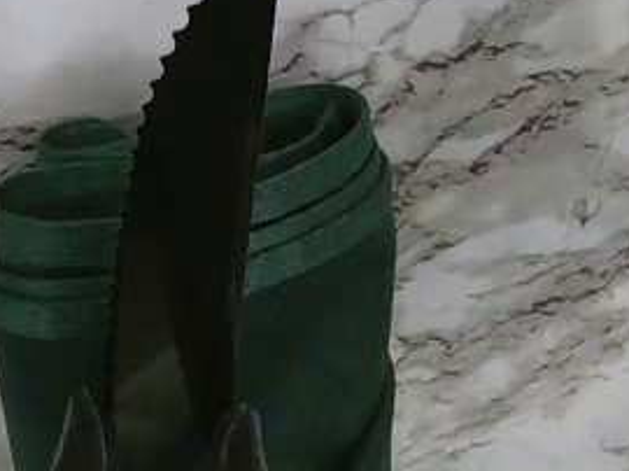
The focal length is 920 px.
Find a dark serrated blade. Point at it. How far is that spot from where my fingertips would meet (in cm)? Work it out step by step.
Where the fingertips would meet: pixel (179, 429), depth ≈ 14.9 cm
Dark serrated blade: pixel (189, 204), depth ≈ 12.2 cm
Ahead = object depth − fingertip depth = 12.2 − 14.9 = -2.7 cm
Right of the fingertips ≈ 0.3 cm
Down from the fingertips ≈ -3.3 cm
Distance = √(ahead² + right² + down²) = √((-2.7)² + 0.3² + (-3.3)²) = 4.3 cm
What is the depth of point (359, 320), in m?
0.176
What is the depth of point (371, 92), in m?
0.189
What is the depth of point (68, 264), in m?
0.142
